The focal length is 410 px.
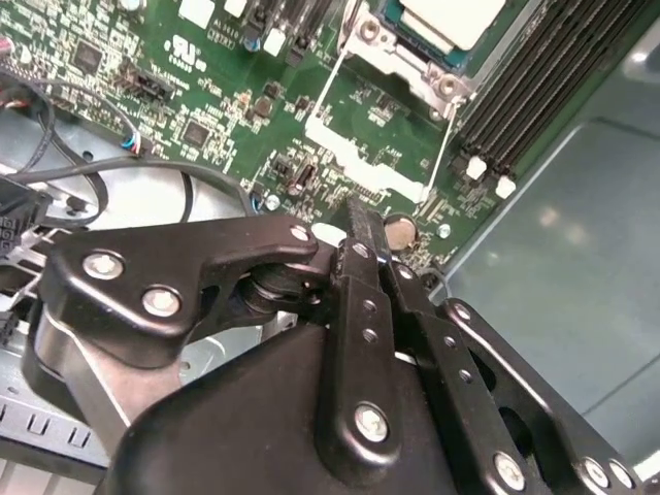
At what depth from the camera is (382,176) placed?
0.228 metres

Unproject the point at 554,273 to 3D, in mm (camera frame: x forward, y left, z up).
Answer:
(183, -102, -13)

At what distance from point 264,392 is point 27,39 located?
21.7 centimetres

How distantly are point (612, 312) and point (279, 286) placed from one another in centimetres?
12.6

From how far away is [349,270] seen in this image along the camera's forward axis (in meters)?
0.110

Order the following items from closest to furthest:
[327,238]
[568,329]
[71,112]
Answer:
1. [327,238]
2. [568,329]
3. [71,112]

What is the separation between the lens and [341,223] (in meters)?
0.155

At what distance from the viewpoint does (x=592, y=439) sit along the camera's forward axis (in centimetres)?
8.9

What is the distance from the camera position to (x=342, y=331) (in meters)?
0.080

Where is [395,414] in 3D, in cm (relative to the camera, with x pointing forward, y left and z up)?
(6.6, -1.1, -2.7)

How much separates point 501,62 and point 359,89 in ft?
0.234

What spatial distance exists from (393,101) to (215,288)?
15.4cm

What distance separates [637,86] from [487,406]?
19.1 centimetres

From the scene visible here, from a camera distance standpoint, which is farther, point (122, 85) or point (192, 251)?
point (122, 85)

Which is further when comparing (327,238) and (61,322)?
(327,238)

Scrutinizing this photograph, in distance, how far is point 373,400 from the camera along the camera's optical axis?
2.60 inches

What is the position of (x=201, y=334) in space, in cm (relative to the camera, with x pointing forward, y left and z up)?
(9.8, 3.0, -2.1)

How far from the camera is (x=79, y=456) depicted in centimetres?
20.2

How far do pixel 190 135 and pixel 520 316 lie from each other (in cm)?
18.7

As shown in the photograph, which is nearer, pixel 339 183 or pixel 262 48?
pixel 262 48

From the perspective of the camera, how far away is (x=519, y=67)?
0.201 meters

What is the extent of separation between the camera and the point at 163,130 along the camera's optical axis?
0.212 meters

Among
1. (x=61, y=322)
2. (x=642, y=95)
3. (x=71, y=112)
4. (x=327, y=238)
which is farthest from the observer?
(x=71, y=112)
